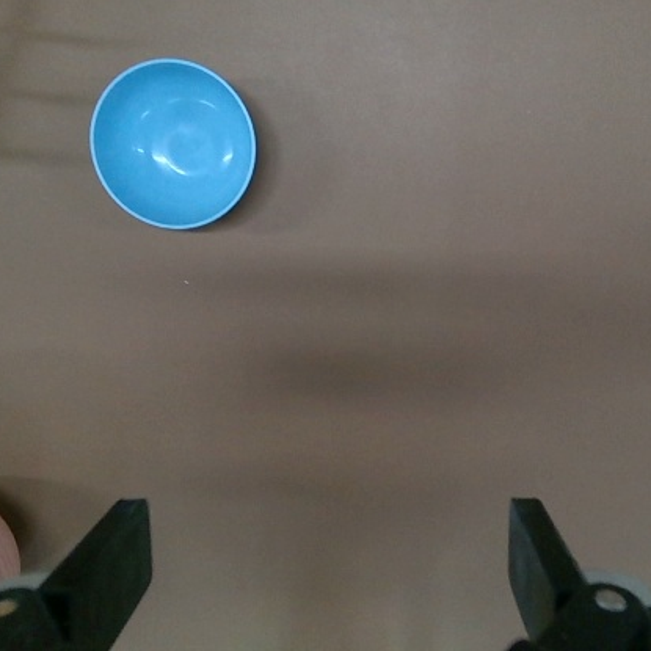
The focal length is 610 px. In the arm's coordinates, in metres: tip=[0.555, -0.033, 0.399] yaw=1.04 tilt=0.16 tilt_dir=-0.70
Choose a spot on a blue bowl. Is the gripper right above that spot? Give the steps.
Blue bowl: at (171, 129)
Where the gripper would land: (371, 241)
Error right in the picture ≈ -0.172 m
Error up in the picture ≈ 0.105 m
Picture right, in the arm's axes = (cos(yaw), sin(yaw)) = (cos(1.04), sin(1.04)) = (0.506, 0.862)
Picture up, in the arm's axes = (-sin(yaw), cos(yaw)) = (-0.862, 0.506)
Move = error right · picture right + error up · picture up = -0.172 · (0.506, 0.862) + 0.105 · (-0.862, 0.506) = (-0.178, -0.095) m
New position = tip + move = (0.555, -0.033) + (-0.178, -0.095) = (0.377, -0.128) m
Length of the move = √((-0.178)² + (-0.095)²) = 0.202 m
Lined up (within 0.02 m)? 0.202 ≥ 0.02, so no
